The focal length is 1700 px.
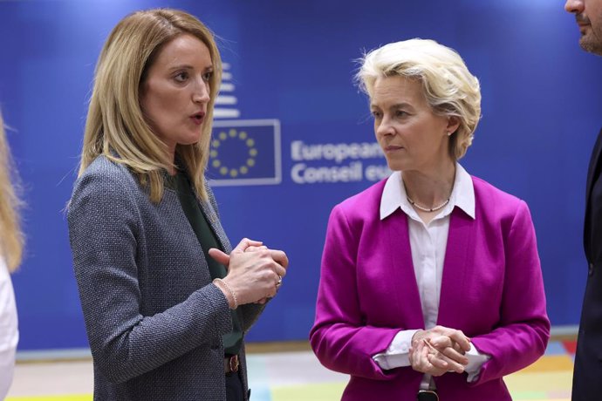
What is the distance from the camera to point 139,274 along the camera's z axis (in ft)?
14.1

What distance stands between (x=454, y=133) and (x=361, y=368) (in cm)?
90

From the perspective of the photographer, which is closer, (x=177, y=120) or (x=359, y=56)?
(x=177, y=120)

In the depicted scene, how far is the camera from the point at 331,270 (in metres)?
5.23

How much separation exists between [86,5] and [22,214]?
1.66 meters

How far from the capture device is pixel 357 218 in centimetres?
531

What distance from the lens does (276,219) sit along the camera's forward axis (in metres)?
13.2

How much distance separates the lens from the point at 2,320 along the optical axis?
149 inches

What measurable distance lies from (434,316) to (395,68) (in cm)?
77

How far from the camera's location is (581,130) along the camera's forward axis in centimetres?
1355

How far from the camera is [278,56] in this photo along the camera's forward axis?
43.1 feet

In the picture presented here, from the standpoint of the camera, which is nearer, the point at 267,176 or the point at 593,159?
the point at 593,159

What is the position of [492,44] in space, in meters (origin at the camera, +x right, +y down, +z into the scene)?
(1.50, -1.23, 13.30)

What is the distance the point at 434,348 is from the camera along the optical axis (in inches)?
187

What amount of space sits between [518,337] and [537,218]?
858 centimetres

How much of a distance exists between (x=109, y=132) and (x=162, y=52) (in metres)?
0.29

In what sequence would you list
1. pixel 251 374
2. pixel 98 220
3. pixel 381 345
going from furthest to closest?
pixel 251 374
pixel 381 345
pixel 98 220

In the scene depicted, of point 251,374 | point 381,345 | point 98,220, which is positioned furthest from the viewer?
point 251,374

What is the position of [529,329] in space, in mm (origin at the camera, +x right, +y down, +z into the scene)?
(684, 388, 5086)

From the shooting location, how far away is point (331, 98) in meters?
13.2

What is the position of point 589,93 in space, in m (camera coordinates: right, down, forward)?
(2.30, -0.85, 13.51)

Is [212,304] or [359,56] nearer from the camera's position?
[212,304]

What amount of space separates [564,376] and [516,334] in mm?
6843
